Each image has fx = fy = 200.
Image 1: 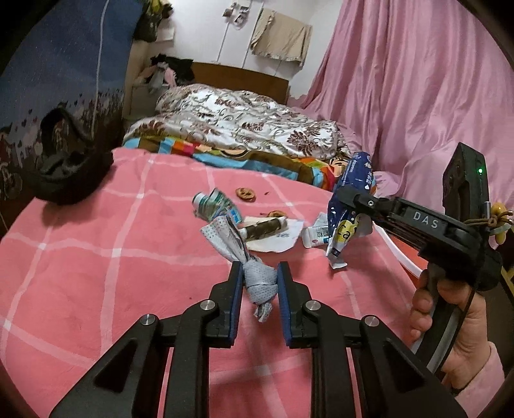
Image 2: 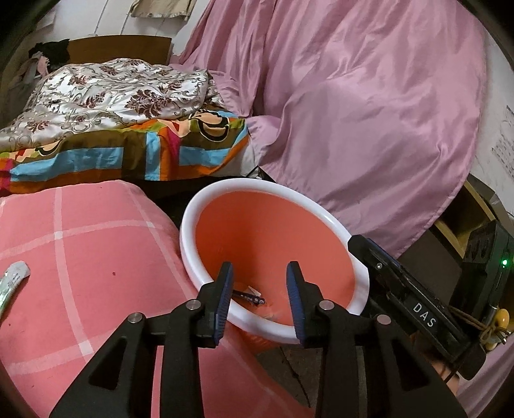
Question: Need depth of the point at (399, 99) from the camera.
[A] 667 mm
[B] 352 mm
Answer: [B] 352 mm

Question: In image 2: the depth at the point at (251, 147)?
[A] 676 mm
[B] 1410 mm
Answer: [A] 676 mm

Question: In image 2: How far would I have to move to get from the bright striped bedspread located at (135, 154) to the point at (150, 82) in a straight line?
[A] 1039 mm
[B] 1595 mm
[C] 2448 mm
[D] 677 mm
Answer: [D] 677 mm

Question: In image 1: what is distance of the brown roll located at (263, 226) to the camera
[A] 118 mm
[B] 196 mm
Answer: [B] 196 mm

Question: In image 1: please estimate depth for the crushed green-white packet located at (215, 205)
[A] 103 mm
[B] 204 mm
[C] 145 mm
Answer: [B] 204 mm

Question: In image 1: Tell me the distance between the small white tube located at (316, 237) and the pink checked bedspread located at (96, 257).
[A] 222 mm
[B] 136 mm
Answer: [A] 222 mm

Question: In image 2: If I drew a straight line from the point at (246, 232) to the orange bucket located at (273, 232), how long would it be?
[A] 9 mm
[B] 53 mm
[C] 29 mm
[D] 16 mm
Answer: [B] 53 mm

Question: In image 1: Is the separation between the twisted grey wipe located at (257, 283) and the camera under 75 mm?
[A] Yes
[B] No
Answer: [B] No

